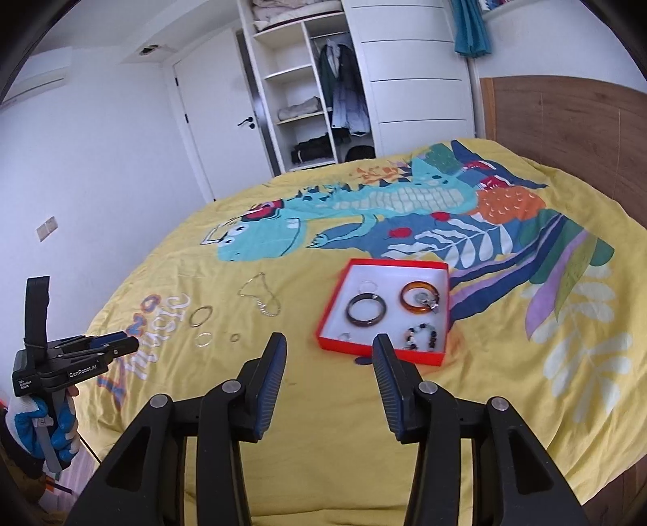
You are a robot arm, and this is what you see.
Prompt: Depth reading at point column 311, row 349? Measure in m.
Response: 0.41 m from the camera.

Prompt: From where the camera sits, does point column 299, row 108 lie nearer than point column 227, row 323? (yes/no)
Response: no

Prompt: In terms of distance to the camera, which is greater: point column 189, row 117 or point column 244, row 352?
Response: Point column 189, row 117.

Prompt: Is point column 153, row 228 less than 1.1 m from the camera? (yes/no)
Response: no

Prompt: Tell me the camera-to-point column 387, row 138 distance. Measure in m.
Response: Roughly 1.44 m from the viewpoint.

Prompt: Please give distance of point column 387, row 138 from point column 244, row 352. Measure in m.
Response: I'd say 1.55 m.

